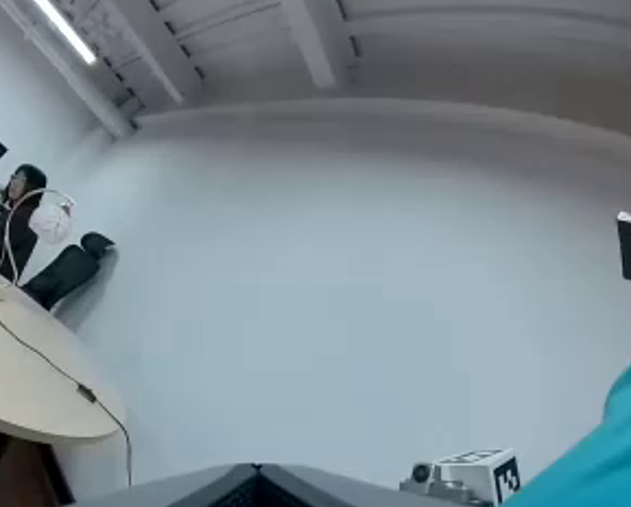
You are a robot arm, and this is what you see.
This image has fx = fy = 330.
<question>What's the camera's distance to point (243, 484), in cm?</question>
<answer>About 7.8 cm.</answer>
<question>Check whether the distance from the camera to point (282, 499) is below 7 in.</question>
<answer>Yes.</answer>
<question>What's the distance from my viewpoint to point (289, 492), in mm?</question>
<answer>It's about 73 mm away.</answer>
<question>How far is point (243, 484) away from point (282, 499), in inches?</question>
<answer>Around 0.5 in.</answer>
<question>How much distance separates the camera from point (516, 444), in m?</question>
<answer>About 0.899 m from the camera.</answer>
